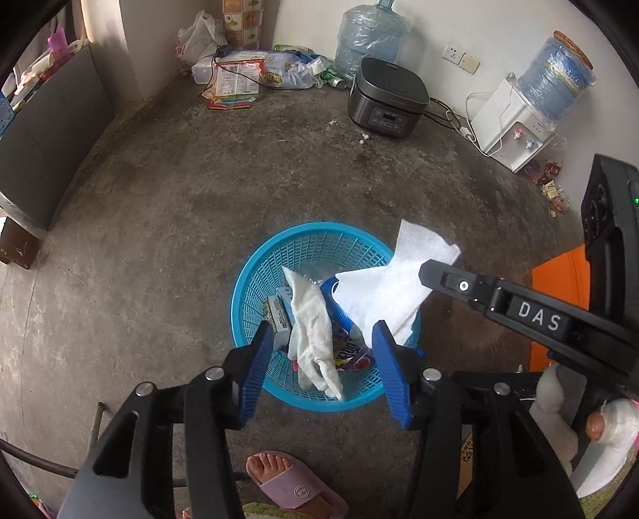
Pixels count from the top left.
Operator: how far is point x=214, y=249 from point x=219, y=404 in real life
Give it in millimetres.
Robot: Straight line: 493 mm.
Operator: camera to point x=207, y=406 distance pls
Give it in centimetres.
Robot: Looks like 6.2 cm.
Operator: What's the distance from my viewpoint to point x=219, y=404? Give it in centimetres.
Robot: Depth: 6.7 cm.
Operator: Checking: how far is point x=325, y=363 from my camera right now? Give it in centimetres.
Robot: 30.4 cm, roughly.
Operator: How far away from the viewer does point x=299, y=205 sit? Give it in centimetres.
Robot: The camera is 57.6 cm from point x=299, y=205.
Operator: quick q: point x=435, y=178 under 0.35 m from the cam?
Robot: No
